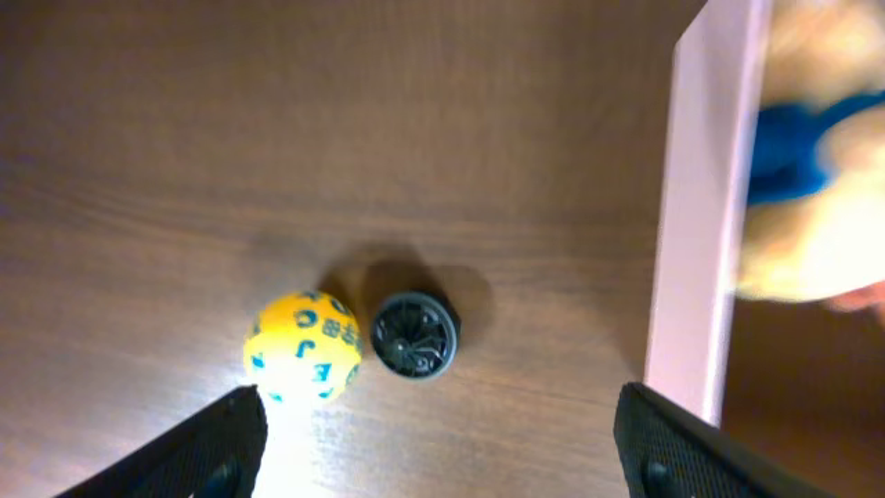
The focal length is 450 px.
<question>Estimate the position of the plush duck with respect to the gripper's fingertips: three numbers x, y, z in centimetres, camera axes x right, y down, z forward.</question>
<answer>(13.4, -3.4, 6.6)</answer>
<question>Give me the position of the ball, taking the gripper's closed fingertip point as the reference, in centimetres along the camera axes (x right, y down, z forward).</question>
<answer>(-7.4, 1.9, 14.0)</answer>
